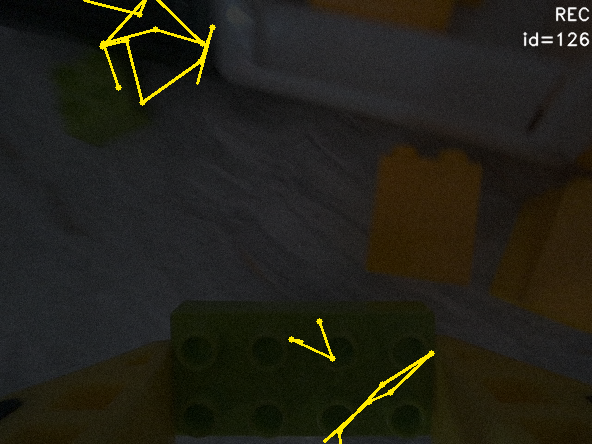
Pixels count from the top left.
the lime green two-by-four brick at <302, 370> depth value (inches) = 3.2
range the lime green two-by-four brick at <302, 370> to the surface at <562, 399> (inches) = 1.9
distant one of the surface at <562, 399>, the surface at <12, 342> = surface at <12, 342>
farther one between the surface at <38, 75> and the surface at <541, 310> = surface at <38, 75>
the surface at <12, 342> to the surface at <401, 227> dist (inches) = 7.3
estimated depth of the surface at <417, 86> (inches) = 4.4
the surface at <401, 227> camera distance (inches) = 4.5
